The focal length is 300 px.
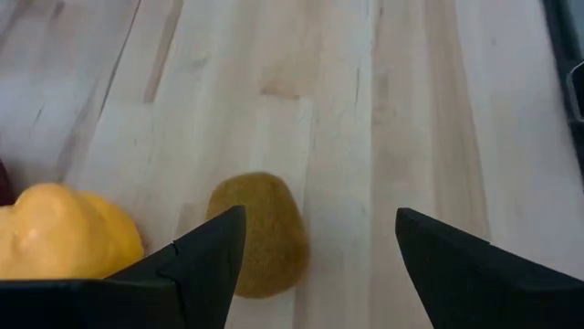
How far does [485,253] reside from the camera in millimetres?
69

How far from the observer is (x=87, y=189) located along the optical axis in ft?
0.729

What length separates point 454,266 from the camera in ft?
0.241

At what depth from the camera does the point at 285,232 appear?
0.521 ft

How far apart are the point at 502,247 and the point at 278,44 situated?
22.8cm

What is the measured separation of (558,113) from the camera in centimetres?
21.7

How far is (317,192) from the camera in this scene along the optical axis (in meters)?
0.210

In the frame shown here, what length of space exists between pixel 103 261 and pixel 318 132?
6.24 inches

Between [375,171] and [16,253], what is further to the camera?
[375,171]

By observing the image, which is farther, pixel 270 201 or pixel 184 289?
pixel 270 201

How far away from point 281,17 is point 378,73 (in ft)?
0.339

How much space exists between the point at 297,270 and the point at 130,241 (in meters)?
0.102

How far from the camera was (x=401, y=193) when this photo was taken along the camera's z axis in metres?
0.206

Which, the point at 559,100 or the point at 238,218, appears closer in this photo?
the point at 238,218

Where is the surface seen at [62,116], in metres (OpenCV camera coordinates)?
(-0.195, -0.043, 0.246)

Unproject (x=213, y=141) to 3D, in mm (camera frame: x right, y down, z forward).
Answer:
(-63, -20, 229)

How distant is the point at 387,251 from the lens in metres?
0.194
